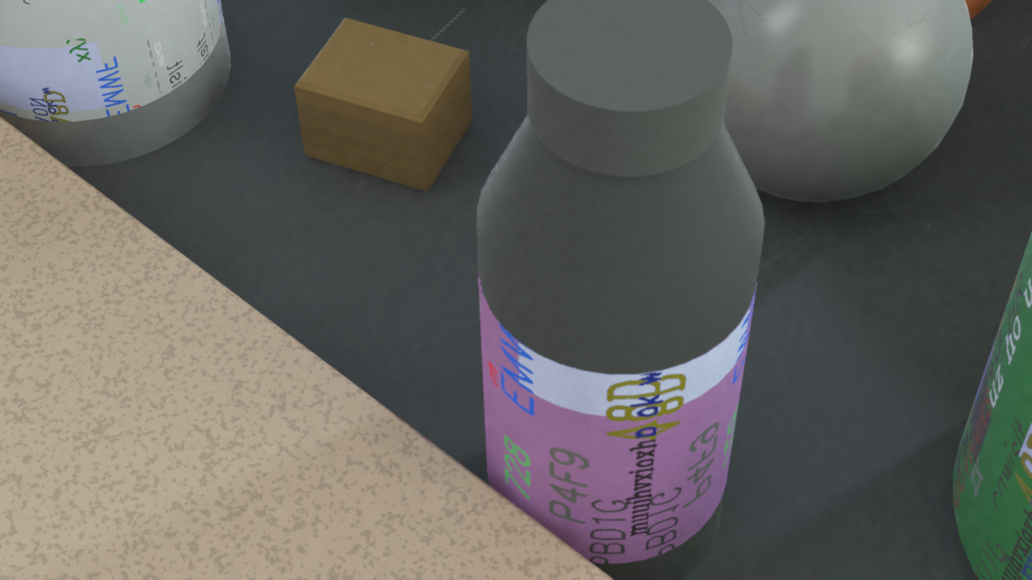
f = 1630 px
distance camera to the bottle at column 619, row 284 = 0.247 m
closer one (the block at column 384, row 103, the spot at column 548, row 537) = the spot at column 548, row 537
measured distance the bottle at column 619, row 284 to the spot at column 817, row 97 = 0.109 m
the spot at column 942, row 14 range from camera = 0.342 m
